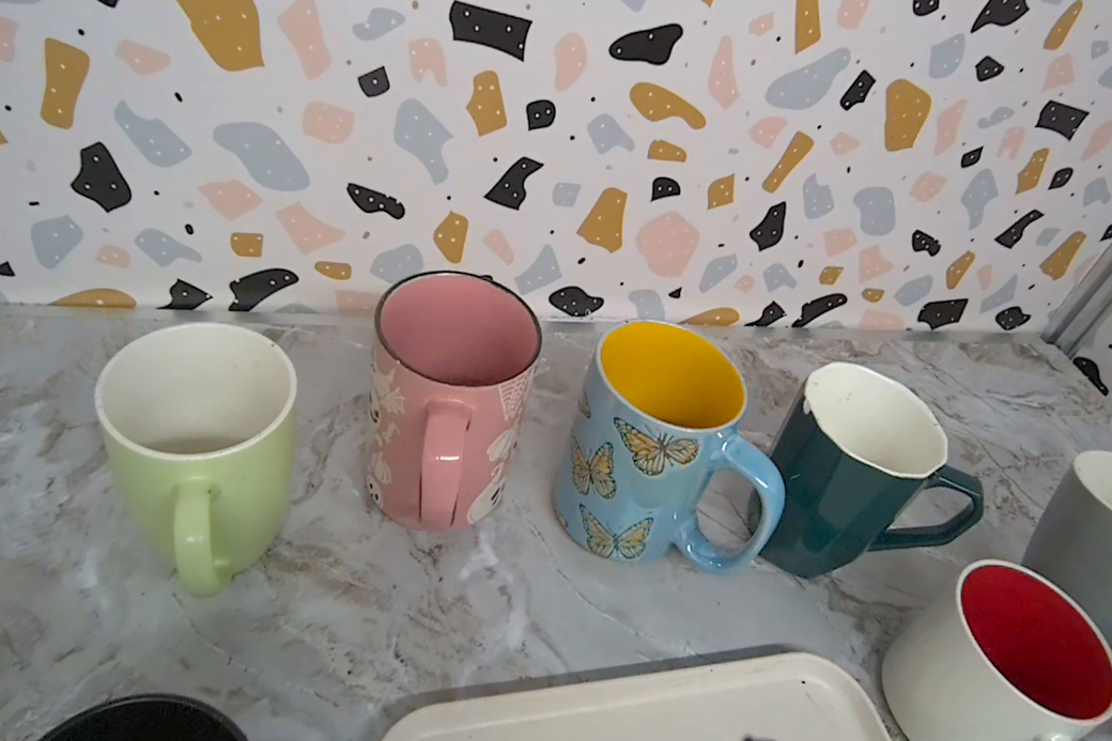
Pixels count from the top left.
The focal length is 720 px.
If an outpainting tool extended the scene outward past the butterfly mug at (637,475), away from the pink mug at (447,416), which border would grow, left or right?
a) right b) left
a
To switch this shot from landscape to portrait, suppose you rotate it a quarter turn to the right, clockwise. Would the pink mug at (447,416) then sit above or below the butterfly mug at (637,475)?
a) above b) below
a
